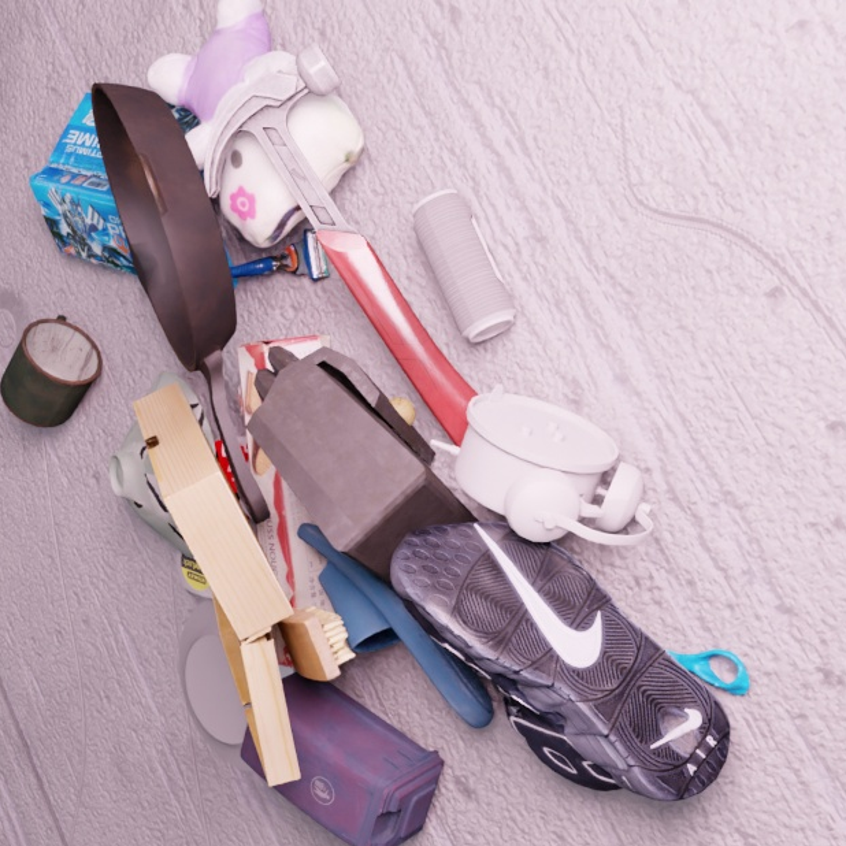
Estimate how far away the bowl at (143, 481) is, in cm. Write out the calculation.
Opposite edges: (176, 374), (158, 534)
Real size across the view: about 15.0 cm
Size in pixels = sqrt((176 - 158)^2 + (534 - 374)^2) = 161 px
Focal length: about 1260 px
Depth = focal length * real size / size in pixels = 1260 * 15.0 / 161 = 117.4 cm
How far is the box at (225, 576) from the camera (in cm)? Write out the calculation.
Opposite edges: (154, 390), (299, 780)
Real size across the view: about 33.0 cm
Size in pixels = sqrt((299 - 154)^2 + (780 - 390)^2) = 416 px
Depth = focal length * real size / size in pixels = 1260 * 33.0 / 416 = 100.0 cm
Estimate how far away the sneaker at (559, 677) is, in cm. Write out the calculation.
Opposite edges: (422, 530), (699, 793)
Real size across the view: about 26.6 cm
Size in pixels = sqrt((699 - 422)^2 + (793 - 530)^2) = 382 px
Depth = focal length * real size / size in pixels = 1260 * 26.6 / 382 = 87.7 cm
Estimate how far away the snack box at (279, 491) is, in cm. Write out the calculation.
Opposite edges: (285, 337), (316, 680)
Real size across the view: about 29.0 cm
Size in pixels = sqrt((316 - 285)^2 + (680 - 337)^2) = 344 px
Depth = focal length * real size / size in pixels = 1260 * 29.0 / 344 = 106.2 cm
